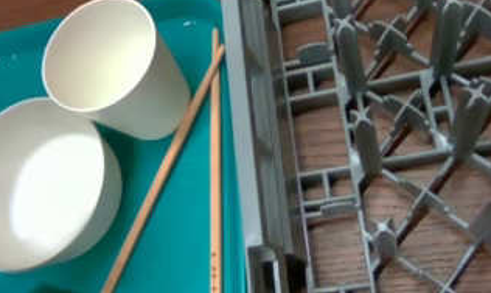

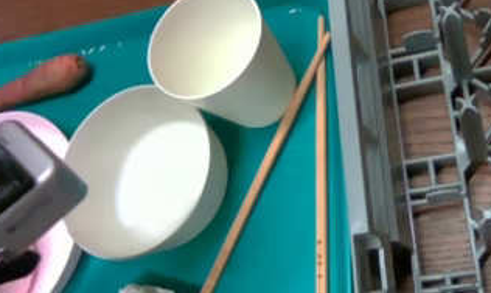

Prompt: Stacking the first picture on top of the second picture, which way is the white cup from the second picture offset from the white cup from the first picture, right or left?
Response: Right

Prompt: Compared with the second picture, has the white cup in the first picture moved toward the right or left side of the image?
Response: Left

